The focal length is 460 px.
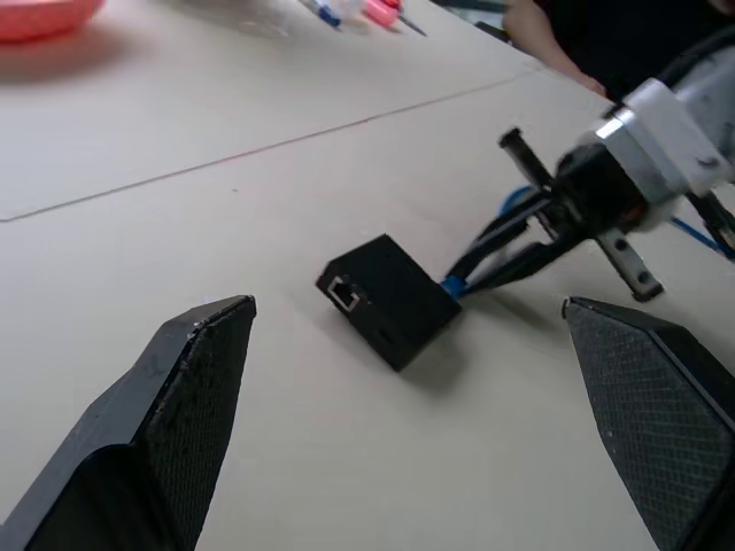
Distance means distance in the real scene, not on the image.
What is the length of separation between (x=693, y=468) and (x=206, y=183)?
252 millimetres

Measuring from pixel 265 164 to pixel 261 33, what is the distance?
225 millimetres

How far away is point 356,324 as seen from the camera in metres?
0.216

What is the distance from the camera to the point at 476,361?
233 millimetres

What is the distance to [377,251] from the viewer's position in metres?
0.232

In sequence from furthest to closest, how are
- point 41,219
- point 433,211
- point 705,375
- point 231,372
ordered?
point 433,211 > point 41,219 > point 231,372 > point 705,375

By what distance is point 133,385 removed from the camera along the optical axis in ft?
0.213

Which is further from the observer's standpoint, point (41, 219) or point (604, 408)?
point (41, 219)

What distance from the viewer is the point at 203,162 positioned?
269mm

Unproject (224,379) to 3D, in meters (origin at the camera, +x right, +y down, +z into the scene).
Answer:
(-0.026, 0.019, 0.083)

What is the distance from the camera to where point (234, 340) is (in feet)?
0.293

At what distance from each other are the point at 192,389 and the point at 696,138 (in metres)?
0.242

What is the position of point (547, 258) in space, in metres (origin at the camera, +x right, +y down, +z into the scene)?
(0.098, -0.010, 0.249)

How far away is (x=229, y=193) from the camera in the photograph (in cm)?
25.8

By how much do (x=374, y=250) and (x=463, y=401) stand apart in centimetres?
8.5

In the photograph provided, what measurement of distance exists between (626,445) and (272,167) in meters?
0.255

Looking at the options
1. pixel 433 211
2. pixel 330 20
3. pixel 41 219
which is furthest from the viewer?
pixel 330 20

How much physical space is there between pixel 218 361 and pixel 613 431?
0.074 metres

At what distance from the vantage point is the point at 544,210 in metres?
0.247

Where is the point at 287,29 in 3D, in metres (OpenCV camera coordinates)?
(-0.083, -0.257, 0.466)

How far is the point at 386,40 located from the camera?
0.540 m

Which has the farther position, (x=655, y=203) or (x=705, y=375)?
(x=655, y=203)
